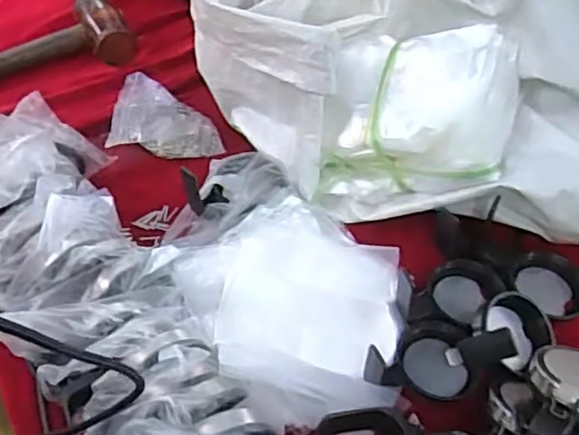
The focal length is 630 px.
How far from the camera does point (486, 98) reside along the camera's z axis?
2.001ft

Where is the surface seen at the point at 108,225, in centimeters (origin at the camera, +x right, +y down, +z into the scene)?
(-16.4, 0.7, 57.1)

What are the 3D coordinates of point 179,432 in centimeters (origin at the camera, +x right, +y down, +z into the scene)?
(-7.2, 14.1, 41.4)

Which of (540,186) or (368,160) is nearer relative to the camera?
(540,186)

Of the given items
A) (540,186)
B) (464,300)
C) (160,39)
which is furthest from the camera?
(160,39)

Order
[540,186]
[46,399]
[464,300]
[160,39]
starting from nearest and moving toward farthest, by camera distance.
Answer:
1. [46,399]
2. [540,186]
3. [464,300]
4. [160,39]

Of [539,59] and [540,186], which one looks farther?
[539,59]

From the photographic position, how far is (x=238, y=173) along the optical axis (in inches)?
25.05

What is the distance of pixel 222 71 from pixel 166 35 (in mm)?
205

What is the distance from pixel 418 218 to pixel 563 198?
136mm

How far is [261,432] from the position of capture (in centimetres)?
44.7

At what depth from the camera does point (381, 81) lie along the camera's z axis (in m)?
0.640

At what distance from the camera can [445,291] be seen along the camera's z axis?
60.6 cm

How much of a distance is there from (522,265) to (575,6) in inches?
11.16

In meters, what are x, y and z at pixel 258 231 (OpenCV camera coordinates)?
(-0.029, 0.014, 0.607)

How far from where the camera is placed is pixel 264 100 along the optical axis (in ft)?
2.220

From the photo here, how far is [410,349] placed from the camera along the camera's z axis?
55.0 cm

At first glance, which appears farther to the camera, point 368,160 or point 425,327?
point 368,160

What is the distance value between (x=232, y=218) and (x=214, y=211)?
18mm

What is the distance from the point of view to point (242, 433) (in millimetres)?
436

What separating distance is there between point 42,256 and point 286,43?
295 millimetres

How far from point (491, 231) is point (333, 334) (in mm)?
186

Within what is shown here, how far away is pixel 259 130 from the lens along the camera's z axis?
70.5cm
